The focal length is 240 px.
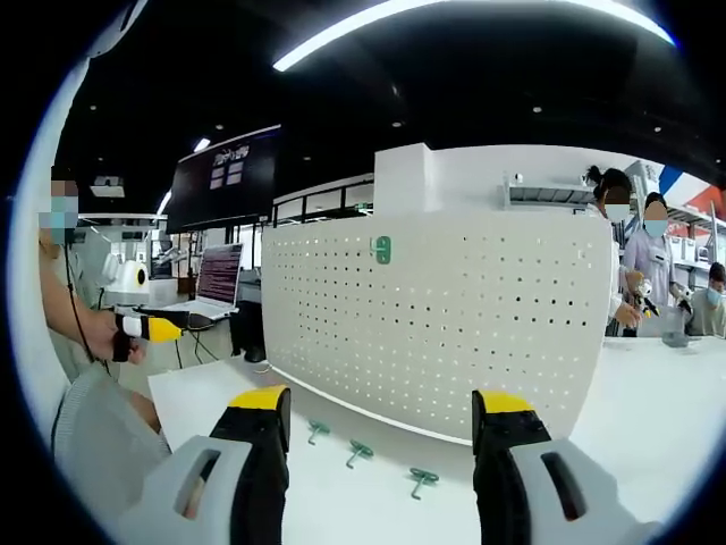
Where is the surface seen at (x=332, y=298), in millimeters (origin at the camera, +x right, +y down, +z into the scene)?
(-82, 36, 445)

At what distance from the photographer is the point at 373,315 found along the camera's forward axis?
0.40 m

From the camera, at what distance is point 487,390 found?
11.92 inches

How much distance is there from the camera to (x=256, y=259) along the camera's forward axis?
519.9 cm

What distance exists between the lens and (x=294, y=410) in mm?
411

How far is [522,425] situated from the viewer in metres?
0.07

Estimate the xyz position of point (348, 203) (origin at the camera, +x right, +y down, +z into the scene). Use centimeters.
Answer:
(-49.7, -134.1, 413.2)

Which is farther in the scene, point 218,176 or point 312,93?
point 312,93

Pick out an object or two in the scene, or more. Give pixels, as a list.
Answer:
- pegboard stand people (618,260)

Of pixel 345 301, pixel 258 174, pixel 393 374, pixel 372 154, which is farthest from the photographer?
pixel 372 154

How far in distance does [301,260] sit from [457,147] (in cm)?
295.7

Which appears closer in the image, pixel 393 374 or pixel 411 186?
pixel 393 374

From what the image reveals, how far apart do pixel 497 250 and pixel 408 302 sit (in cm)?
15.3

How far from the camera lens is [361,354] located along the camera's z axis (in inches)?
16.47

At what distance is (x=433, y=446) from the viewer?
32.0 cm

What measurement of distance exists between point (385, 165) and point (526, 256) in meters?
3.07

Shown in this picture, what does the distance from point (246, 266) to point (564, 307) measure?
6.13 m

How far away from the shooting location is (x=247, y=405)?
76 millimetres
